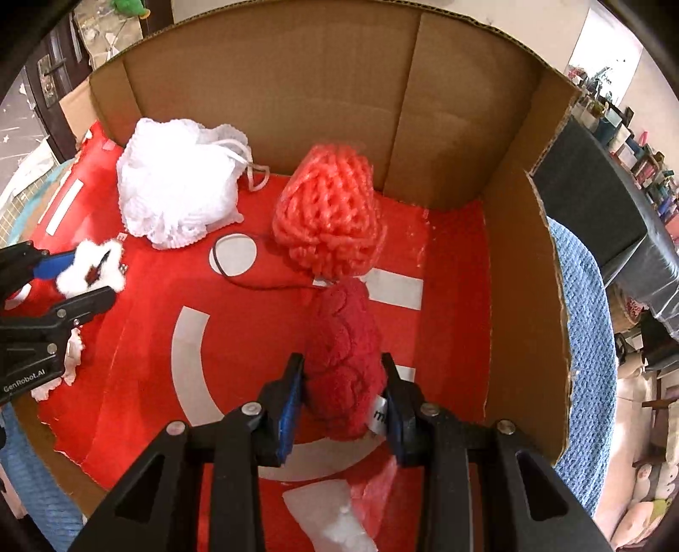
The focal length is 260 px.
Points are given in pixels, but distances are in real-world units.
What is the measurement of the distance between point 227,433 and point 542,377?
0.337ft

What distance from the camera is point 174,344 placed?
125mm

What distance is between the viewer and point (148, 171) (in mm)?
105

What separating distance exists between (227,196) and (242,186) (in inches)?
1.86

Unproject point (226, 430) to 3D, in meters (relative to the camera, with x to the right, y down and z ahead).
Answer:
(-0.033, 0.039, 0.062)

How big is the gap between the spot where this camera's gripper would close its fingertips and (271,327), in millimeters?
43

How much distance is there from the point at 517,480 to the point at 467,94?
162 mm

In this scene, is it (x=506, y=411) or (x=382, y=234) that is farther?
(x=382, y=234)

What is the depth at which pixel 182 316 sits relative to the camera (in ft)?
0.43

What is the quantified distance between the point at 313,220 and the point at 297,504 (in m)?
0.13

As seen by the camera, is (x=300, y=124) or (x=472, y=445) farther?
(x=300, y=124)

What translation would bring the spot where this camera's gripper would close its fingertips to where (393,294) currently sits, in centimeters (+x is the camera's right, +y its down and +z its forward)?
(3.0, -3.7, 2.1)

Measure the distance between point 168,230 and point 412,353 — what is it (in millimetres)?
158

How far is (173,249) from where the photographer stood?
15.1 cm

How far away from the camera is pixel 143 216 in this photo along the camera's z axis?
117 millimetres

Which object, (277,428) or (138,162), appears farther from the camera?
(138,162)

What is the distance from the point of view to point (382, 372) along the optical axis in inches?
3.75

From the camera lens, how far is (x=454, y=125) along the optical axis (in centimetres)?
11.4

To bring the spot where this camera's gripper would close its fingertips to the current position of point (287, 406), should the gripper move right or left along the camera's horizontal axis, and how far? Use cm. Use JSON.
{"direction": "left", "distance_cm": 1.8}

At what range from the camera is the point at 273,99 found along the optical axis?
0.406 ft

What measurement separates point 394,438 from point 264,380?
7.6 centimetres

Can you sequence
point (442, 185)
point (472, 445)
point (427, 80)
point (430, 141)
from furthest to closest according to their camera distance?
1. point (442, 185)
2. point (430, 141)
3. point (427, 80)
4. point (472, 445)

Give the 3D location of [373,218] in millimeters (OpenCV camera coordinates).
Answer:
(16, -36, 119)

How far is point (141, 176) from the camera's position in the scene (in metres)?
0.10

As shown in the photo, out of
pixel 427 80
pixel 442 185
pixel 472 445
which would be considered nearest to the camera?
pixel 472 445

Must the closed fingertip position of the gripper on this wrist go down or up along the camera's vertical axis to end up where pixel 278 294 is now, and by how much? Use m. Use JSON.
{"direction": "up", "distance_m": 0.036}

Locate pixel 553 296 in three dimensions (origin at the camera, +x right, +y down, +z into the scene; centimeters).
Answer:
(7.7, 0.1, 7.1)
